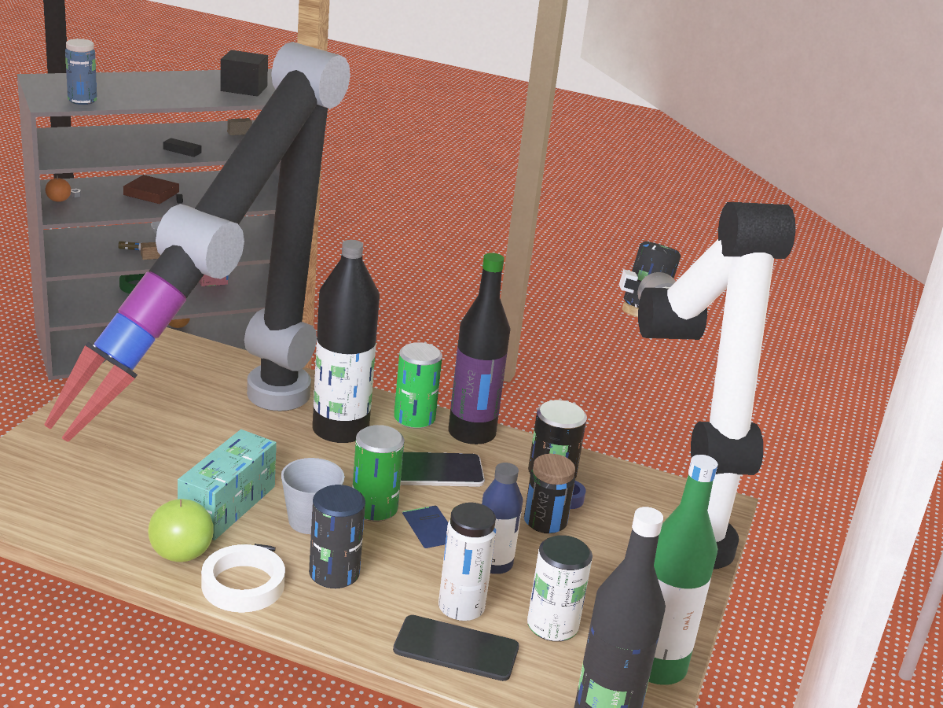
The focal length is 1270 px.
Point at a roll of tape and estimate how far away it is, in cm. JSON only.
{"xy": [247, 596], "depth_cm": 156.1}
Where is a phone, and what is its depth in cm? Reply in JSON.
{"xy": [456, 647], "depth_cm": 154.4}
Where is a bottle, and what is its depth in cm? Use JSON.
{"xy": [481, 360], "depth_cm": 188.3}
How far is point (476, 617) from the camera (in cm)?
159.7
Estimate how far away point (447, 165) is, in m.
5.075
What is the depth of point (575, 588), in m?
1.542
